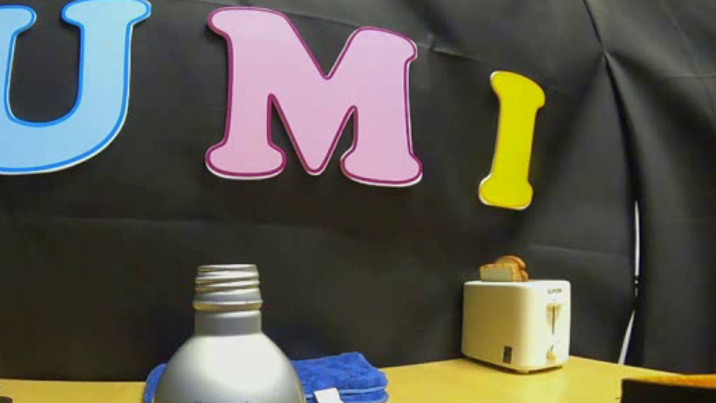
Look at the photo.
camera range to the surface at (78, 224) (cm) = 49.6
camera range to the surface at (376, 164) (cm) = 68.4
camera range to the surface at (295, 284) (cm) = 63.1
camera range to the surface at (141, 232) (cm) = 53.3
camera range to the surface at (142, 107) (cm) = 53.9
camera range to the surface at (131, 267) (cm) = 52.5
